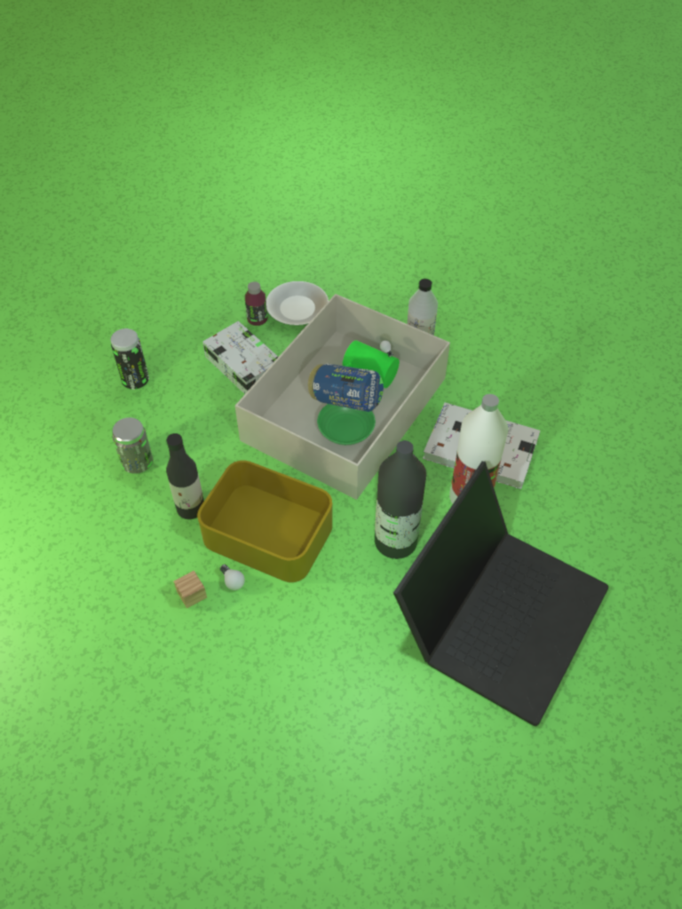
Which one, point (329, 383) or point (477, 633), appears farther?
point (329, 383)

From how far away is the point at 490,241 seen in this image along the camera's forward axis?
2.361 m

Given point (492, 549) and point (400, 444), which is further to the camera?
point (492, 549)

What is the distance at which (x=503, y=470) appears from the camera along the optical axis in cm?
187.3

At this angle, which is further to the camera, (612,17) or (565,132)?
(612,17)

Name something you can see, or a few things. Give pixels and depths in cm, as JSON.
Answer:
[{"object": "bottle", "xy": [400, 502], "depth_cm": 161.3}]

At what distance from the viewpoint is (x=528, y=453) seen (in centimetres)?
190.2

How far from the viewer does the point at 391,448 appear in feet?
6.300

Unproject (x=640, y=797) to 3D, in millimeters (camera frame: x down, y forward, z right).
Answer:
(579, 1495, 506)

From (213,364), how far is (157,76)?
50.65 inches

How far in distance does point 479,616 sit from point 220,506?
1.864 feet

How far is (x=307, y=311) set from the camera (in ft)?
7.196

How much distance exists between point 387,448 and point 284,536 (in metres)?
0.295

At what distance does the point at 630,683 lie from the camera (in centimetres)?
161.6

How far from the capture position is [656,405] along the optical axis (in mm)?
2017

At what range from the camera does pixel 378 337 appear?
2083 mm

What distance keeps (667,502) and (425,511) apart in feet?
1.666

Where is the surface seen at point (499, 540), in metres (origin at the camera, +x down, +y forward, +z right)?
(0.171, 1.770, 0.317)
